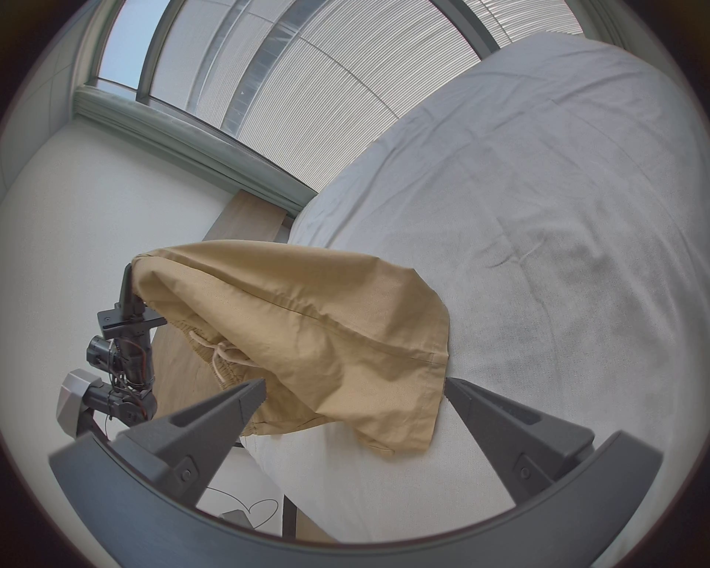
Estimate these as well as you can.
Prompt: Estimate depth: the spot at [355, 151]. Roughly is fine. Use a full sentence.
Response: Seen from the camera, the spot at [355, 151] lies at a depth of 105cm.

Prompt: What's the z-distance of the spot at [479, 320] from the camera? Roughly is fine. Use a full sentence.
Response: Measured from the camera, the spot at [479, 320] is 21cm away.

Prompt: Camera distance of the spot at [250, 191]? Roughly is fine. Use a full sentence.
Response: Looking through the camera, the spot at [250, 191] is about 117cm away.

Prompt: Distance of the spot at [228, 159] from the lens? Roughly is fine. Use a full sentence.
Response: The depth of the spot at [228, 159] is 94cm.

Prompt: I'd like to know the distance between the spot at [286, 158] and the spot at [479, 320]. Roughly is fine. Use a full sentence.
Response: A straight line from the spot at [286, 158] to the spot at [479, 320] would be 140cm long.

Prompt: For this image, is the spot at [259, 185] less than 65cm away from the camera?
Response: no

